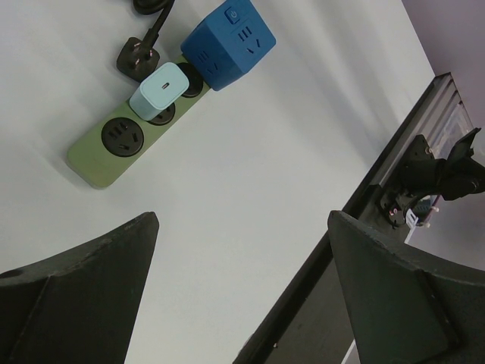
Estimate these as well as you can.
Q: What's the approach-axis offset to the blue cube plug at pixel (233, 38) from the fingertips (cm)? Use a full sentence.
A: The fingertips would draw level with the blue cube plug at pixel (233, 38) after a forward move of 19.2 cm.
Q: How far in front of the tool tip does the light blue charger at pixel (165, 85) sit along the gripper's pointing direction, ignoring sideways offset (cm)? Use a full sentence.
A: Along the gripper's pointing direction, the light blue charger at pixel (165, 85) lies ahead of the fingertips by 14.4 cm.
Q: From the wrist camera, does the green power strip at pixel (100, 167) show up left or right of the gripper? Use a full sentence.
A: In the photo, the green power strip at pixel (100, 167) is found to the left of the gripper.
